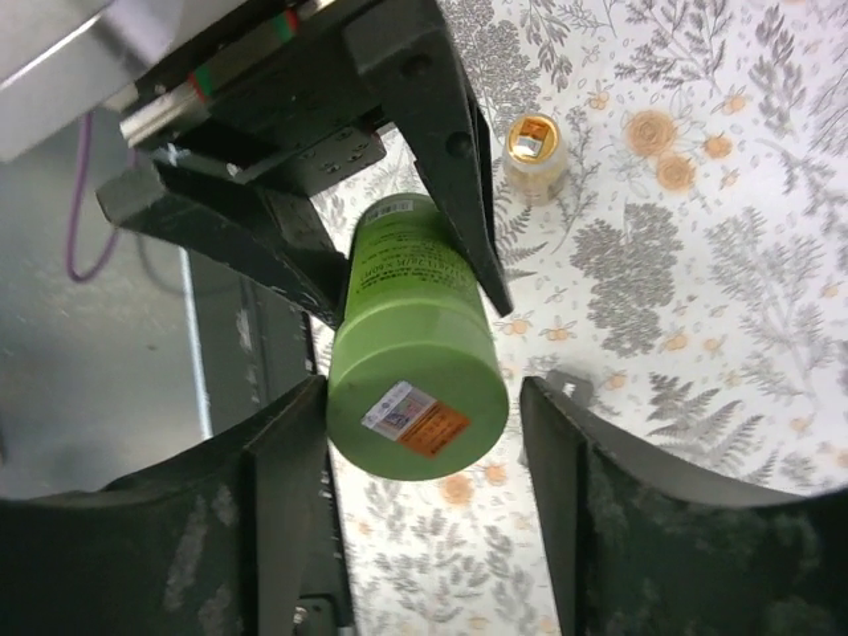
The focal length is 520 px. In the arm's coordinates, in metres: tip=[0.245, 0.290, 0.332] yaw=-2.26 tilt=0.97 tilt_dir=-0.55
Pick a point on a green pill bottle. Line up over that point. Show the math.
Green pill bottle: at (416, 400)
Going straight down, the gripper lands at: (423, 391)
Offset right in the picture ≈ 0.001 m
Offset up in the picture ≈ -0.002 m
Picture right, in the arm's axes = (cos(yaw), sin(yaw)) = (cos(-2.26), sin(-2.26)) = (-0.636, -0.772)
Picture up, in the arm's axes = (-sin(yaw), cos(yaw)) = (0.772, -0.636)
Move = offset right * picture right + offset up * picture up = 0.001 * (-0.636, -0.772) + (-0.002) * (0.772, -0.636) = (-0.002, 0.001) m
Target = tip + move = (0.245, 0.290) + (-0.002, 0.001) = (0.243, 0.291) m
Length of the move = sqrt((-0.002)^2 + 0.001^2) = 0.002 m
Lined up already (within 0.02 m)? 0.002 < 0.02, so yes
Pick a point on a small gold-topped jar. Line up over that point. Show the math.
Small gold-topped jar: at (534, 149)
Going straight down, the gripper lands at: (423, 391)
Offset right in the picture ≈ 0.035 m
Offset up in the picture ≈ 0.161 m
Picture right, in the arm's axes = (cos(yaw), sin(yaw)) = (cos(-2.26), sin(-2.26)) = (-0.636, -0.772)
Picture up, in the arm's axes = (-sin(yaw), cos(yaw)) = (0.772, -0.636)
Move = offset right * picture right + offset up * picture up = 0.035 * (-0.636, -0.772) + 0.161 * (0.772, -0.636) = (0.102, -0.129) m
Target = tip + move = (0.245, 0.290) + (0.102, -0.129) = (0.347, 0.161) m
Length of the move = sqrt(0.102^2 + (-0.129)^2) = 0.164 m
Lined up already (within 0.02 m)? 0.164 >= 0.02, so no
